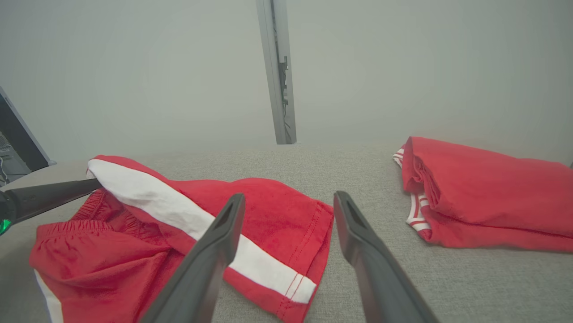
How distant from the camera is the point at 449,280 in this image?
173mm

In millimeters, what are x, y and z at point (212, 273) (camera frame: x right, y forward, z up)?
(-23, 70, -30)

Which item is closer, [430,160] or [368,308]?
[368,308]

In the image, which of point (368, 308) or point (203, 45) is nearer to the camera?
point (368, 308)

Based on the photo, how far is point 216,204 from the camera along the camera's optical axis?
22.4cm

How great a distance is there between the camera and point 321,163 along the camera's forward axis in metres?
0.35

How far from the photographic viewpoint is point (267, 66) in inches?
25.20

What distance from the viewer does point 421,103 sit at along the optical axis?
25.49 inches

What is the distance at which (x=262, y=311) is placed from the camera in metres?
0.17

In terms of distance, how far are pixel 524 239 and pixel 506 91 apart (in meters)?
0.67

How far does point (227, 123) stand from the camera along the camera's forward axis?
73.6cm

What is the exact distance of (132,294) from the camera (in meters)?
0.17

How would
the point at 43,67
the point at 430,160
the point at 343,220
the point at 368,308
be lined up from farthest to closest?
1. the point at 43,67
2. the point at 430,160
3. the point at 343,220
4. the point at 368,308

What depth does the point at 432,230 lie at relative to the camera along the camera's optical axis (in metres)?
0.20

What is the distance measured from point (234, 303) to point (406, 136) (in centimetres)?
72.0

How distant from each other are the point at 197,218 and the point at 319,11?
60.9cm

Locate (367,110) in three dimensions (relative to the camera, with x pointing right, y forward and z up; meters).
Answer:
(0.252, 0.677, 0.210)

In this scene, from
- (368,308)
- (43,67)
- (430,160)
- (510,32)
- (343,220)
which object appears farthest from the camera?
(43,67)

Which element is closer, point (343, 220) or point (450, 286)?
point (343, 220)

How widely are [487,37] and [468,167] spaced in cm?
56.1

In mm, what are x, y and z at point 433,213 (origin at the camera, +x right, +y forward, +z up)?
(143, 212, -34)

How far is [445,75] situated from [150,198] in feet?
2.50

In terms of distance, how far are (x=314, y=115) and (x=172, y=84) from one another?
1.489ft
